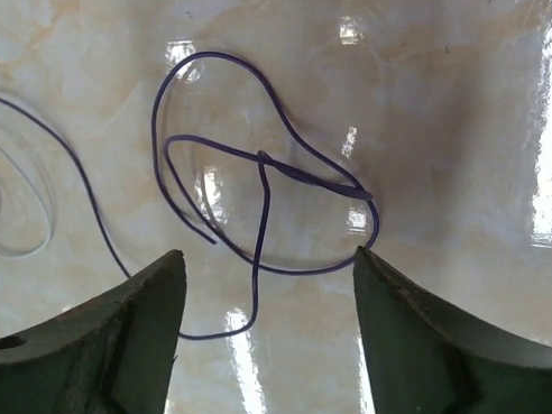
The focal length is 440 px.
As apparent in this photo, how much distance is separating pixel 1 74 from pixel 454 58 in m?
0.186

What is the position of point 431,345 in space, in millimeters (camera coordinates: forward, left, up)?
(75, -27, -24)

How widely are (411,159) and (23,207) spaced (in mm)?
190

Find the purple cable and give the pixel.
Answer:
[260,196]

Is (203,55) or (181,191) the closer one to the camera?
(203,55)

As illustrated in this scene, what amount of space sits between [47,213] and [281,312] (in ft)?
0.413

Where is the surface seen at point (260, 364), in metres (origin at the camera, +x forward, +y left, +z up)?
(0.211, 0.007, -0.075)

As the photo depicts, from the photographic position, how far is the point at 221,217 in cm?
18.3

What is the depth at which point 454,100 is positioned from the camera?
135 millimetres

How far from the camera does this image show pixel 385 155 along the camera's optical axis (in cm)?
14.9

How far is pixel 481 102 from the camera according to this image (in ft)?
0.435

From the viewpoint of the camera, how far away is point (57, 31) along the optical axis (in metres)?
0.173

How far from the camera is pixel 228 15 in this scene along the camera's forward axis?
148mm

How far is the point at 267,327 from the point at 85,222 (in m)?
0.100

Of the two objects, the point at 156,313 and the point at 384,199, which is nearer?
the point at 156,313

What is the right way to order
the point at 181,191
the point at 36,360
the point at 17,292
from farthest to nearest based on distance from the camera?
the point at 17,292 → the point at 181,191 → the point at 36,360

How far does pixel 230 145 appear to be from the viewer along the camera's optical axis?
0.168 m

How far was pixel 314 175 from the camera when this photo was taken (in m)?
0.162
